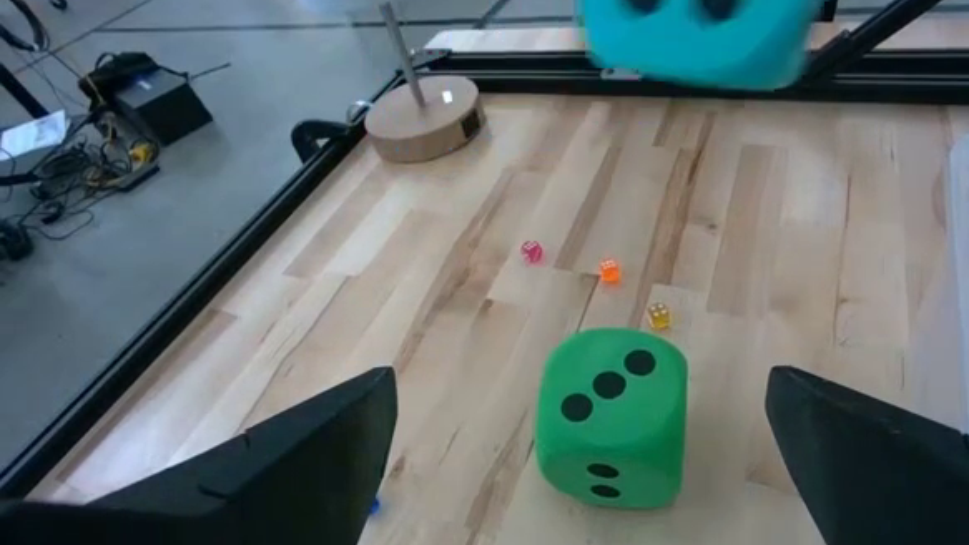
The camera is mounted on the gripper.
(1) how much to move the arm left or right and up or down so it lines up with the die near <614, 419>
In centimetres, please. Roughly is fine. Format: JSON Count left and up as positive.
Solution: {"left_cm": -3, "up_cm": -10}
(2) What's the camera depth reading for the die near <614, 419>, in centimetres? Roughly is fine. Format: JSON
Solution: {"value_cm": 27}
